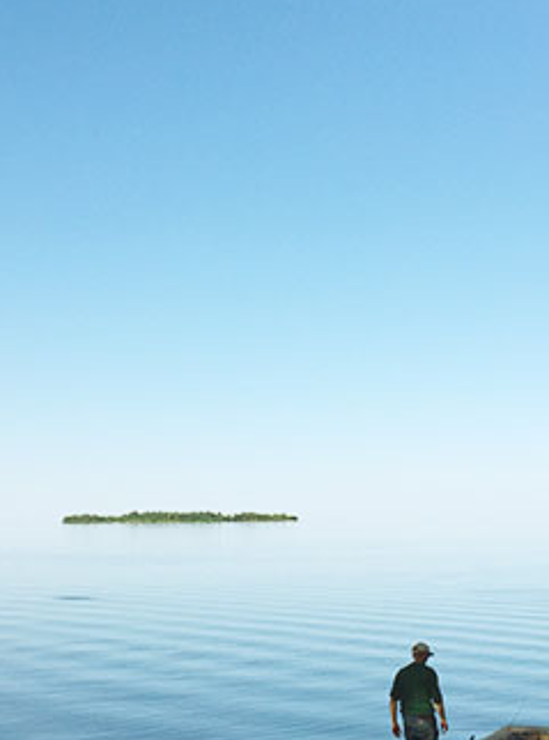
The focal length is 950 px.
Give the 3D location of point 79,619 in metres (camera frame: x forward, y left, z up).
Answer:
(49.77, 9.81, -12.57)

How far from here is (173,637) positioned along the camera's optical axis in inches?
1651

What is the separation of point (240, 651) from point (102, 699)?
964cm

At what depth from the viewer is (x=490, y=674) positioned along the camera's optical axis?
103 ft

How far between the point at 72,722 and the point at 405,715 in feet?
41.8

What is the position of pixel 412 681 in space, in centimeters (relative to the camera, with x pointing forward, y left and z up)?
(1513, -218, -486)

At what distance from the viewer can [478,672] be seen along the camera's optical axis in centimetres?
3169

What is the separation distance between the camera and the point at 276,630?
4332 cm

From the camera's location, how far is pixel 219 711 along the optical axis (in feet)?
86.0

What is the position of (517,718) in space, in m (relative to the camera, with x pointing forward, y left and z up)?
(24.94, -6.35, -9.00)

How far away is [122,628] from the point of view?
150ft

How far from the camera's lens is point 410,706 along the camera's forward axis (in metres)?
15.2

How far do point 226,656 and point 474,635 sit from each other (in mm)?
10938

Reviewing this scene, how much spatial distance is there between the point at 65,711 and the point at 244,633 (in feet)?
54.9

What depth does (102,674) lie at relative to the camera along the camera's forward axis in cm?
3282

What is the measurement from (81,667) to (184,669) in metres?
3.78

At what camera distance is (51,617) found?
5109 cm

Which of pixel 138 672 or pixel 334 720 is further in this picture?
pixel 138 672

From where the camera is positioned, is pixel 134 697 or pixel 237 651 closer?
pixel 134 697

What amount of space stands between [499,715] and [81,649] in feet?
63.0
